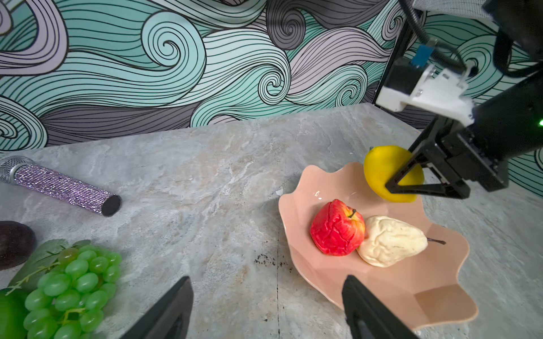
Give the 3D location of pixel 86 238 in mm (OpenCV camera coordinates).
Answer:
(-283, 93, 297)

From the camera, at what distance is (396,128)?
63.5 cm

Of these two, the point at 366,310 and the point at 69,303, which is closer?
the point at 366,310

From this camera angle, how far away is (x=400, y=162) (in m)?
0.255

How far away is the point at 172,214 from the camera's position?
1.108 ft

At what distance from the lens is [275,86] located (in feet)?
2.038

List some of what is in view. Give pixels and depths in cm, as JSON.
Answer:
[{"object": "apple", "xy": [338, 231], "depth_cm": 25.6}, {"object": "lemon", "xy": [381, 170], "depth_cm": 26.3}]

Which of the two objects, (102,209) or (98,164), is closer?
(102,209)

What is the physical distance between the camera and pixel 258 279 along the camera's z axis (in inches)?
10.61

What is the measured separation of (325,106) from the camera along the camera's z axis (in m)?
0.745

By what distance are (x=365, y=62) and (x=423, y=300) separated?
2.390 feet

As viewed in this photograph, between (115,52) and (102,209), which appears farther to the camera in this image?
(115,52)

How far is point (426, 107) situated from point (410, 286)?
211 millimetres

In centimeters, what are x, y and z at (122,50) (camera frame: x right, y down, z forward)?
(-32.7, -26.1, 42.9)

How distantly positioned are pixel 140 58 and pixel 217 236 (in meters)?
0.435

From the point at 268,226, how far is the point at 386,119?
0.610m

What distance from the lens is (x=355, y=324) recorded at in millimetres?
82

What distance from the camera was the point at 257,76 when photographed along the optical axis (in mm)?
580
